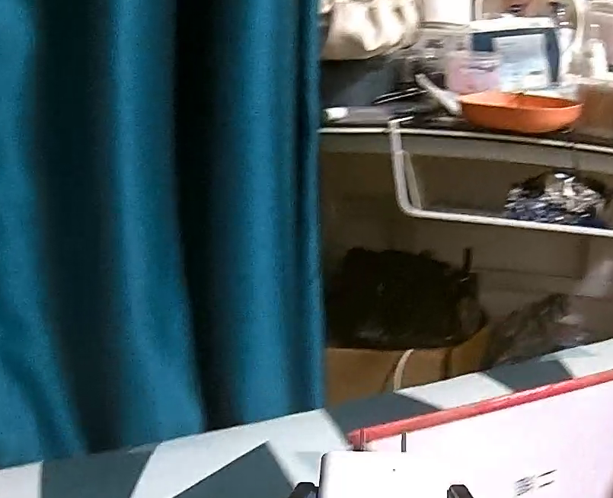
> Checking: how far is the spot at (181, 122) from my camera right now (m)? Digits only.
0.475
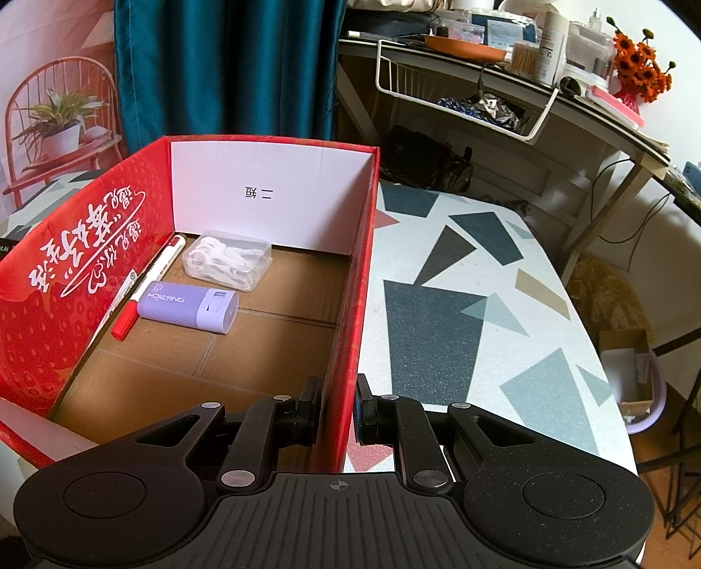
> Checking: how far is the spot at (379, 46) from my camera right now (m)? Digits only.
0.482
